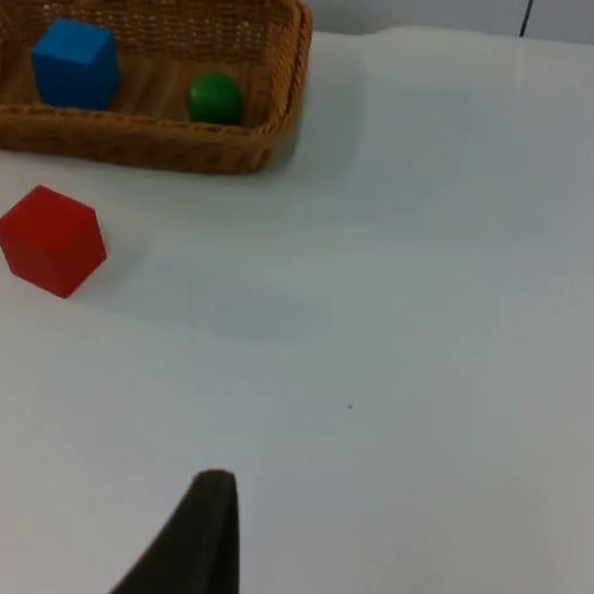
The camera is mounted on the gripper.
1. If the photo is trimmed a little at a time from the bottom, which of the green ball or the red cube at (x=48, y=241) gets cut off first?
The red cube
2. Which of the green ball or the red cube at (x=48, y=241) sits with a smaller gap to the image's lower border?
The red cube
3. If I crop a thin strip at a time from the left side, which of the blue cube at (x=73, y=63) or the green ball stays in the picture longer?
The green ball
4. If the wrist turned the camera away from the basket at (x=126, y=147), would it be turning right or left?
Right
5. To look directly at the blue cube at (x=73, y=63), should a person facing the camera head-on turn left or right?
Right
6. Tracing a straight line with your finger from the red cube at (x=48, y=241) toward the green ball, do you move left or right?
Right
